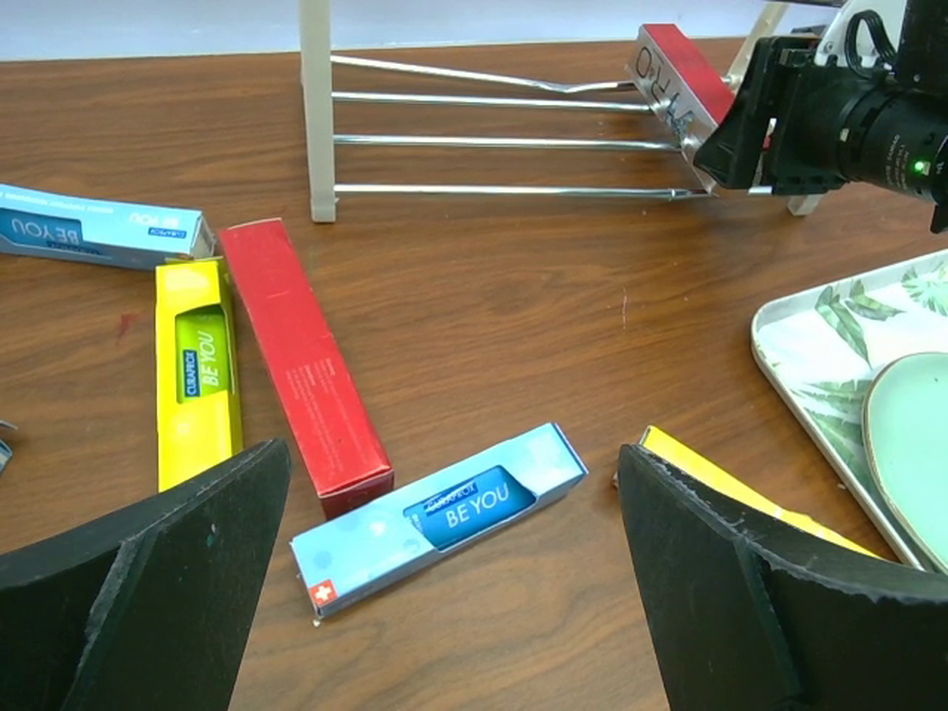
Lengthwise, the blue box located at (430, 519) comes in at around 6 in.
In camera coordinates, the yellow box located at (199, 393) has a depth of 13 in.
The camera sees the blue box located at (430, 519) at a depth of 12 in.
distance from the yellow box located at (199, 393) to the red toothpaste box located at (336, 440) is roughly 3 in
